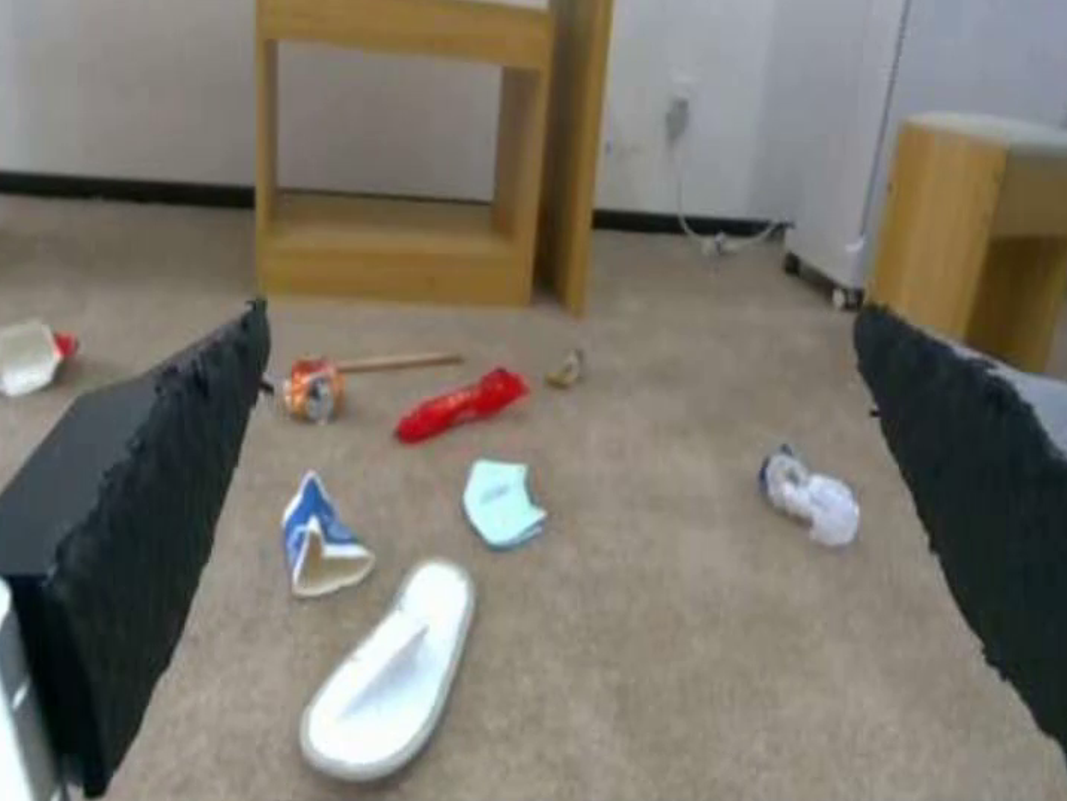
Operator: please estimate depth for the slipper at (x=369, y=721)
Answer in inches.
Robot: ~24.4 in.
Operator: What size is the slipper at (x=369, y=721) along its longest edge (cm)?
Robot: ~22.9 cm.
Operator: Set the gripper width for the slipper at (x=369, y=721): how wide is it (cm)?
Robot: ~9.8 cm.
